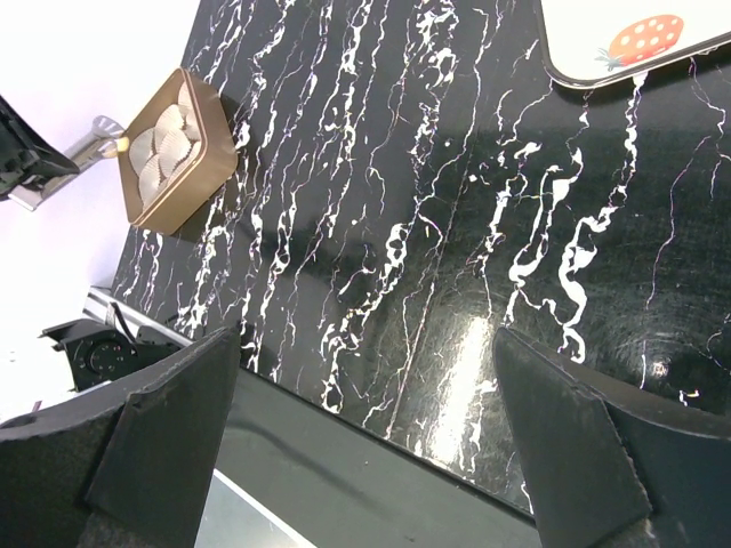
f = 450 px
Query: Depth reading at the box at (170,148) (cm)? Just the number.
Result: 67.2
Query: Depth reading at the spot at (171,220) (cm)? Just the number.
Result: 65.8
Query: Depth reading at the spot at (137,148) (cm)? Just the number.
Result: 71.8
Query: Depth reading at the spot at (641,259) (cm)? Just the number.
Result: 32.8
Query: Depth reading at the spot at (147,291) (cm)? Just the number.
Result: 69.2
Query: Depth reading at the spot at (631,251) (cm)? Just the number.
Result: 33.3
Query: Along the viewing direction, how far away is the spot at (99,403) (cm)? Just the number.
Result: 8.3
Query: I'd like the distance from the camera to the spot at (609,292). Report lengths in cm. Just the number.
Result: 33.6
